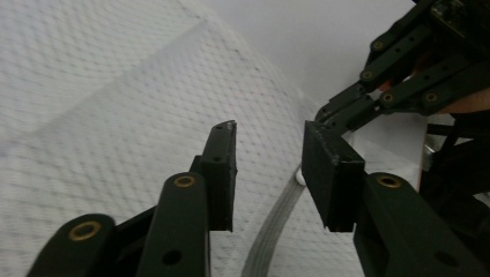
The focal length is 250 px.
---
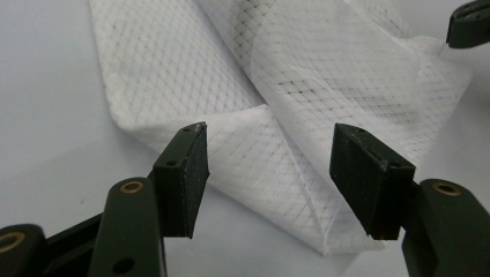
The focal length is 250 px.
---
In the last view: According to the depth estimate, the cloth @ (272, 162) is 156 mm from the camera.
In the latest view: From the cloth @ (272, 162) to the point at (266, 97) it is 47 mm.
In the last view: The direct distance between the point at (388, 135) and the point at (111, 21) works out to 216 mm.
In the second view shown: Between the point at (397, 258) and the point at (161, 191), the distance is 153 mm.
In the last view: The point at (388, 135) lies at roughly 191 mm from the camera.
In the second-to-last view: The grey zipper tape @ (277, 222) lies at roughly 146 mm from the camera.
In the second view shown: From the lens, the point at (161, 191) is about 73 mm away.
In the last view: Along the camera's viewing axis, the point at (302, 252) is 139 mm out.
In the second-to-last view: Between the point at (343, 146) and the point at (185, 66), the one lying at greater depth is the point at (185, 66).
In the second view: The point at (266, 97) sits 174 mm from the camera.
